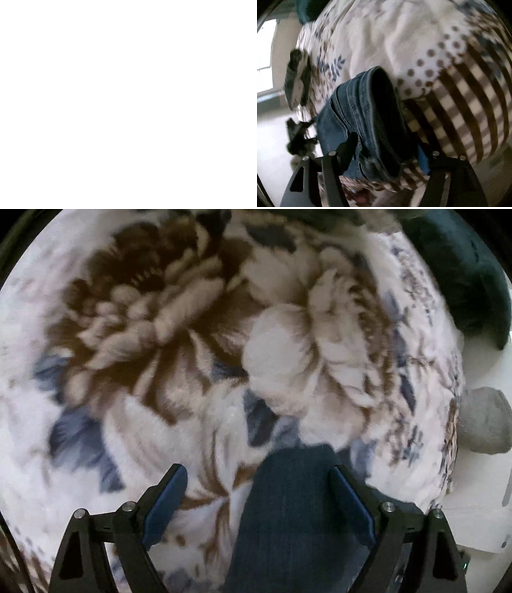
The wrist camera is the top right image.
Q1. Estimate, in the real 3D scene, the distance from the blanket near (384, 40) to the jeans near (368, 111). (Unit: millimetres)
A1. 116 mm

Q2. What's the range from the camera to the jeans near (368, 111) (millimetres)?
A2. About 95 mm from the camera.

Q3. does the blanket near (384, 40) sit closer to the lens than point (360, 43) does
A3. Yes.

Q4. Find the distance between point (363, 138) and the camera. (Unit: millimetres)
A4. 106 mm from the camera.

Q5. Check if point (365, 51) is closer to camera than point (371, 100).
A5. No.

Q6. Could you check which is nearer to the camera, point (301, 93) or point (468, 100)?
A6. Closer: point (468, 100)

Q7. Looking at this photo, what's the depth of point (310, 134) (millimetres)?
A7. Maybe 560 mm.

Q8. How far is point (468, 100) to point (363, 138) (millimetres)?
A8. Somewhere around 134 mm.

